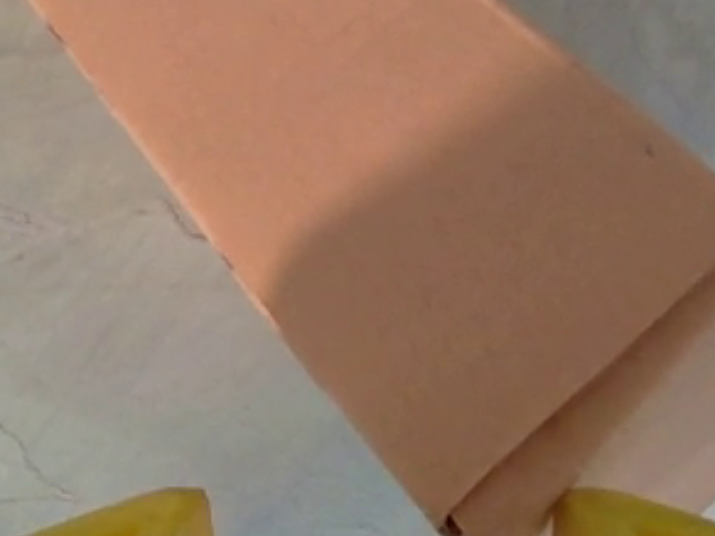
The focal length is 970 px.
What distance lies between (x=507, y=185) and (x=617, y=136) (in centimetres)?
1.2

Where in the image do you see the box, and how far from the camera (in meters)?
(367, 173), 0.100 meters

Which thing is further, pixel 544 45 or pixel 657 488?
pixel 657 488

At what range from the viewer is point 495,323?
0.298 feet

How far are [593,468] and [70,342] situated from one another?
139 mm

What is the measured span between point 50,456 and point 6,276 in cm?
6.7

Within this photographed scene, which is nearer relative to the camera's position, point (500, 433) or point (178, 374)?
point (500, 433)

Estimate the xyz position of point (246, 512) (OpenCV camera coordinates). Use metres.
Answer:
(-0.036, 0.080, 0.330)

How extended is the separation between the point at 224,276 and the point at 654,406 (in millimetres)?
143

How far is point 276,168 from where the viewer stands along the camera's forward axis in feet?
0.342

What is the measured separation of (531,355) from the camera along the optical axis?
89 millimetres

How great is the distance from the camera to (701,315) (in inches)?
3.49

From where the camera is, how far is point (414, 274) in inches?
3.75

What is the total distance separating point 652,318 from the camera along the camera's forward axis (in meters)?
0.086

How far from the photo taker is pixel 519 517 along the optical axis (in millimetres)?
92

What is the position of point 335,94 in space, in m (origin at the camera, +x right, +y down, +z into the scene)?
(-0.002, -0.019, 0.104)

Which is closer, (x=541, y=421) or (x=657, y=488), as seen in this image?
(x=541, y=421)

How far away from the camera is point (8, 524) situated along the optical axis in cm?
24.2
